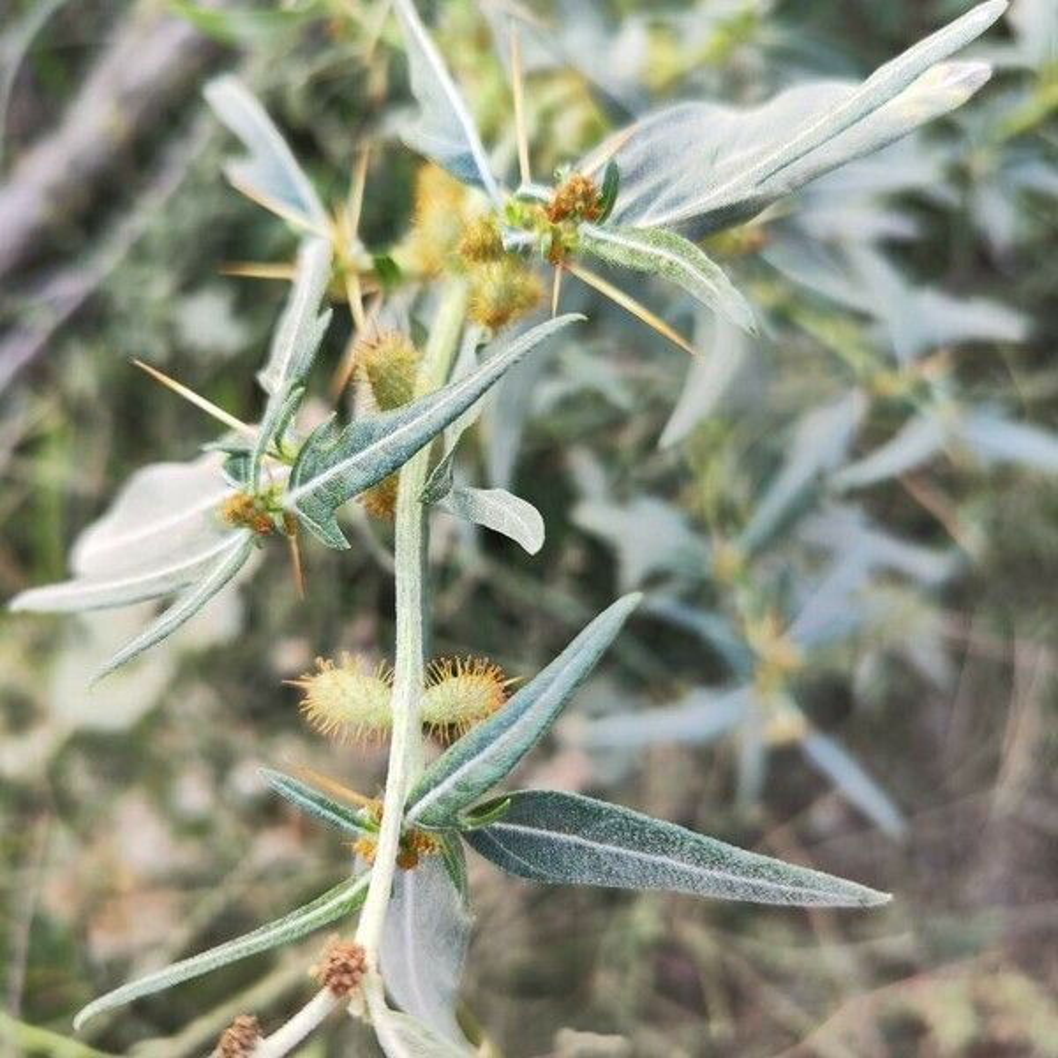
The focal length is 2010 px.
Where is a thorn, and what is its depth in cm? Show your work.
Pixel: (521, 106)
Edges: (512, 23), (526, 182)
Size in pixels = sqrt((526 - 512)^2 + (182 - 23)^2) = 160 px
Physical size: about 1.8 cm
Distance from the camera = focal length * physical size / size in pixels = 2010 * 1.8 / 160 = 22.6 cm
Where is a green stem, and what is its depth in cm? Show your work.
Pixel: (409, 630)
Edges: (372, 974), (452, 281)
Size in pixels = sqrt((452 - 372)^2 + (974 - 281)^2) = 698 px
Physical size: about 6.5 cm
Distance from the camera = focal length * physical size / size in pixels = 2010 * 6.5 / 698 = 18.7 cm
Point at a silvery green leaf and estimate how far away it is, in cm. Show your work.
Pixel: (646, 854)
Edges: (466, 836), (886, 900)
Size in pixels = sqrt((886 - 466)^2 + (900 - 836)^2) = 425 px
Physical size: about 3.9 cm
Distance from the camera = focal length * physical size / size in pixels = 2010 * 3.9 / 425 = 18.4 cm
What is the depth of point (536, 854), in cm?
18.9
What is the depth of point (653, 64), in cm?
31.0
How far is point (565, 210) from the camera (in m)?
0.205
